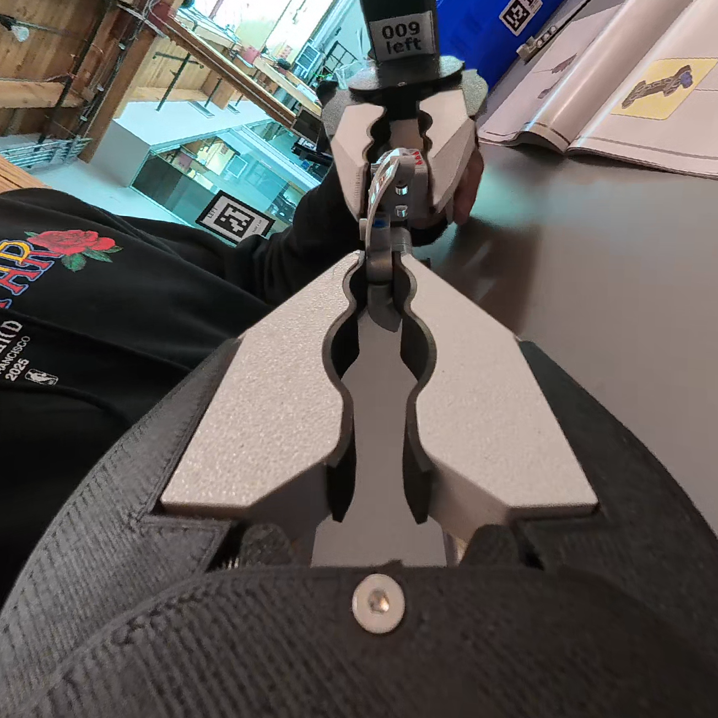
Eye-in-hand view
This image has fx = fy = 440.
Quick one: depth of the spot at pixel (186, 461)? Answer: 74 millimeters
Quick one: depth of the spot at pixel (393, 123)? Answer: 265 millimeters
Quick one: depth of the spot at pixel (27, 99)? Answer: 3709 millimeters
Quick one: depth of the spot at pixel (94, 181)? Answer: 4507 millimeters
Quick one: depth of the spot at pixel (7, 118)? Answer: 3934 millimeters
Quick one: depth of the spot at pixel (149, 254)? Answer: 392 millimeters
